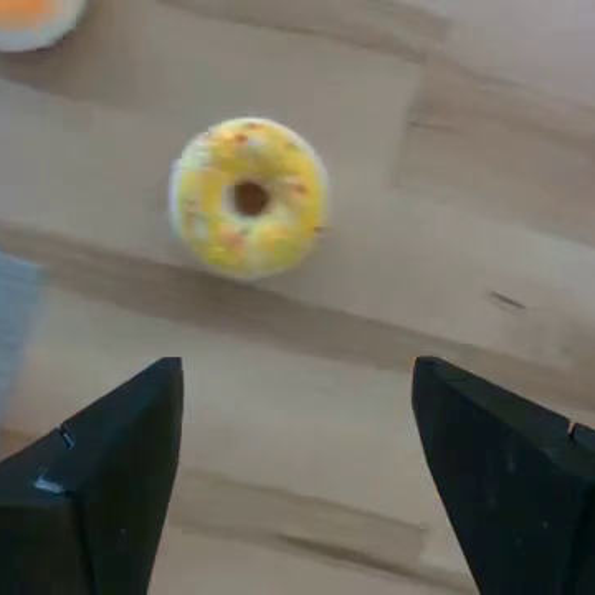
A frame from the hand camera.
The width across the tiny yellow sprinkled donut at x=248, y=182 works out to 4.9 cm.
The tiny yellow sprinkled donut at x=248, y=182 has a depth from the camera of 17.1 cm.
